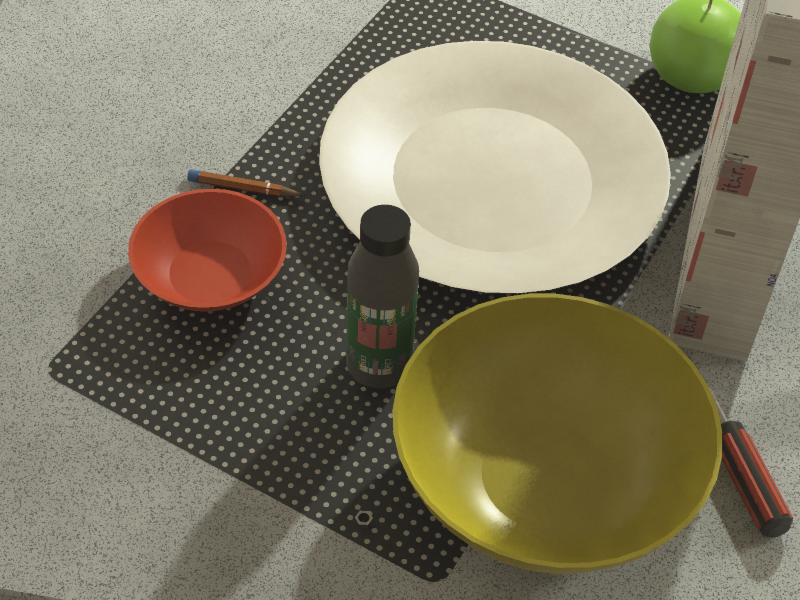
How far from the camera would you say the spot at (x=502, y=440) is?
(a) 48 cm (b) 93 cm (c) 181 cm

(b) 93 cm

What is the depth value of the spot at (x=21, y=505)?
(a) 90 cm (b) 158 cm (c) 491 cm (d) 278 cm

(a) 90 cm

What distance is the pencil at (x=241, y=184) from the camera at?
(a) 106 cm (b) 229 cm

(a) 106 cm

